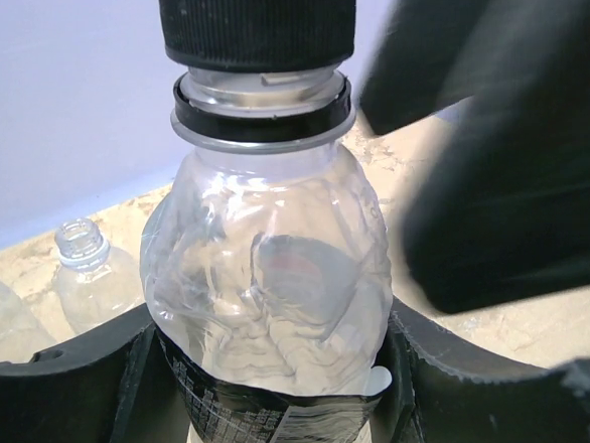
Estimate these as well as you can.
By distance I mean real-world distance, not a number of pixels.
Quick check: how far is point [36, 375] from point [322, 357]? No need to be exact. around 5 centimetres
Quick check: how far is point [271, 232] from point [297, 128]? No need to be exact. around 2 centimetres
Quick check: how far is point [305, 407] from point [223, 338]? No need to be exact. around 2 centimetres
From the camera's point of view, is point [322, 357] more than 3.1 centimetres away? yes
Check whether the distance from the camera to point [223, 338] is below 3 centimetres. no
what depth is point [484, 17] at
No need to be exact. around 9 centimetres
